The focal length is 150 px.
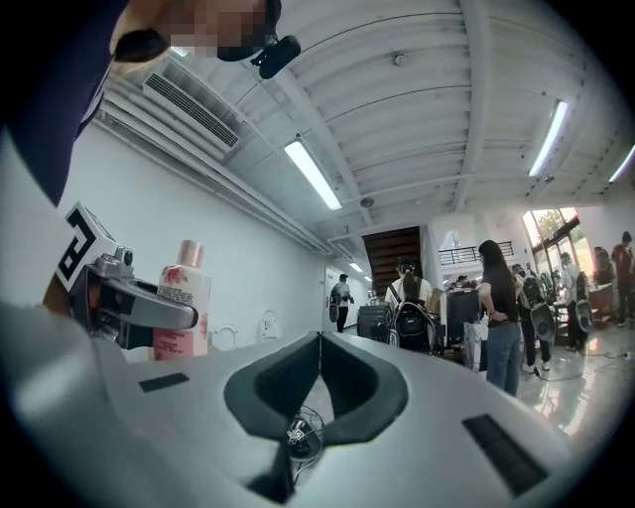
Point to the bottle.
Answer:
[186,280]

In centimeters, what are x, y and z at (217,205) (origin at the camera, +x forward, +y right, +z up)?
(191.3, -150.6, 71.8)

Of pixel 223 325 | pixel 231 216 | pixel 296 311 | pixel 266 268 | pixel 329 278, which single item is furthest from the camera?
pixel 329 278

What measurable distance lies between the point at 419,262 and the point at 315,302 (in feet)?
9.276

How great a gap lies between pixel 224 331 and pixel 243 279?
83.5 centimetres

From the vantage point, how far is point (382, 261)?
3729 millimetres

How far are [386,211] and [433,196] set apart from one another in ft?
3.029

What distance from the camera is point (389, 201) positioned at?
2498mm

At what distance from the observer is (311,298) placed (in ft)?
12.028

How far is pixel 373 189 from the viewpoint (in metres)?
2.241

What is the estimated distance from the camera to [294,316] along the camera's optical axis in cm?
301.5

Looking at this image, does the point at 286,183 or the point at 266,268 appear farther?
the point at 266,268

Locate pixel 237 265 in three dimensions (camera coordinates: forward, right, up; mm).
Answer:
(2098, -1238, -171)

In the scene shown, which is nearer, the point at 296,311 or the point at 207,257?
the point at 207,257

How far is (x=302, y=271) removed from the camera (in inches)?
138.43

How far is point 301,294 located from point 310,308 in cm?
50.1

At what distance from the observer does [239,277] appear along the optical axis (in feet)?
6.867

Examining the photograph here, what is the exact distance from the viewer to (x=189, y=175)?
1.487 meters
